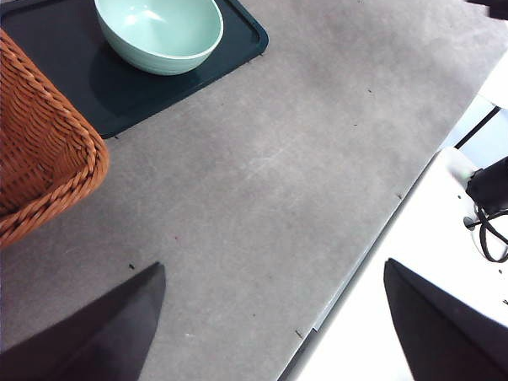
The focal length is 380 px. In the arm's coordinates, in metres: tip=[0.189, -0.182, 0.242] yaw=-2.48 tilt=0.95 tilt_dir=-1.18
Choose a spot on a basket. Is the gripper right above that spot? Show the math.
Basket: at (53, 153)
Going straight down, the gripper lands at: (179, 355)
Gap right in the picture: about -0.121 m
Gap up in the picture: about 0.135 m
Picture right, in the arm's axes = (cos(yaw), sin(yaw)) = (cos(-2.48), sin(-2.48)) = (-0.789, -0.614)
Picture up, in the arm's axes = (-sin(yaw), cos(yaw)) = (0.614, -0.789)
Move = gap right * picture right + gap up * picture up = -0.121 * (-0.789, -0.614) + 0.135 * (0.614, -0.789) = (0.178, -0.032) m
Target = tip + move = (0.189, -0.182) + (0.178, -0.032) = (0.367, -0.214) m
Distance to move = sqrt(0.178^2 + (-0.032)^2) = 0.181 m
Lined up (within 0.02 m)? 0.181 >= 0.02, so no
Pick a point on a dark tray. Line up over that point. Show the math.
Dark tray: at (53, 24)
Going straight down, the gripper lands at: (179, 355)
Gap right in the picture: about -0.162 m
Gap up in the picture: about 0.286 m
Picture right, in the arm's axes = (cos(yaw), sin(yaw)) = (cos(-2.48), sin(-2.48)) = (-0.789, -0.614)
Picture up, in the arm's axes = (-sin(yaw), cos(yaw)) = (0.614, -0.789)
Move = gap right * picture right + gap up * picture up = -0.162 * (-0.789, -0.614) + 0.286 * (0.614, -0.789) = (0.303, -0.126) m
Target = tip + move = (0.189, -0.182) + (0.303, -0.126) = (0.492, -0.308) m
Distance to move = sqrt(0.303^2 + (-0.126)^2) = 0.328 m
Already lined up (within 0.02 m)? 0.328 >= 0.02, so no
